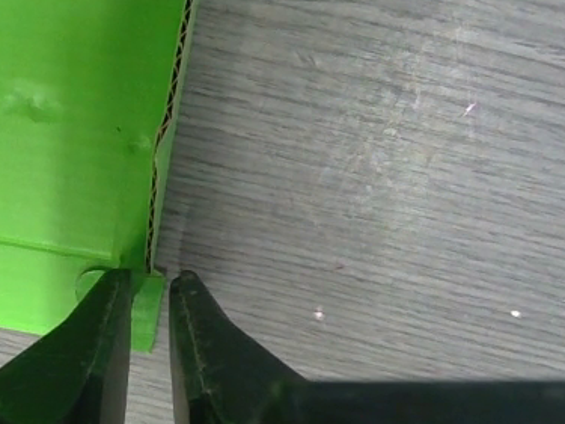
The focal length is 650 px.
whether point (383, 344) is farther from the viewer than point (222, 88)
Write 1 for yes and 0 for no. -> 1
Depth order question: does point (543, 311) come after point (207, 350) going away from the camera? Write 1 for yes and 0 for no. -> 1
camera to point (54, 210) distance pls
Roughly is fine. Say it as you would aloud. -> fourteen centimetres
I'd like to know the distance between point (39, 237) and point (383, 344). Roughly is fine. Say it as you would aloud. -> eight centimetres
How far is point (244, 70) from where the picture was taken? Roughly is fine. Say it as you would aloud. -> thirteen centimetres
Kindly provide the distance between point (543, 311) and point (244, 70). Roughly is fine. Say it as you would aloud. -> nine centimetres
